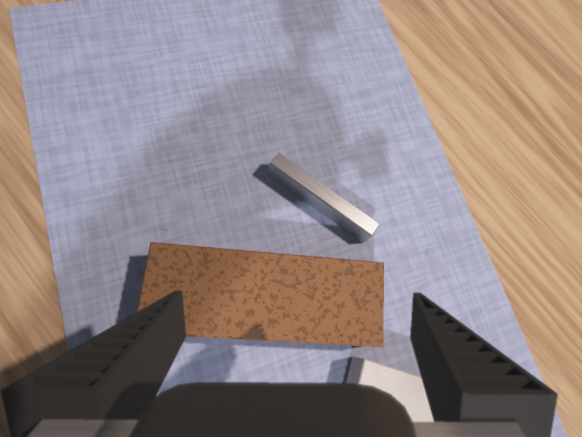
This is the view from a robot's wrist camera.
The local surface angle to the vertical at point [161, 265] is 90°.
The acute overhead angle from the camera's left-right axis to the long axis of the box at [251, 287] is 5°.
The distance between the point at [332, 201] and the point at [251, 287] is 7.7 cm.
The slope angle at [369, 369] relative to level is 0°.
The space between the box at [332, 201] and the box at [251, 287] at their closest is 1.9 cm.
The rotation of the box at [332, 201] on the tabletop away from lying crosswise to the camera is 35°.
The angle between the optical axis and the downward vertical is 16°.
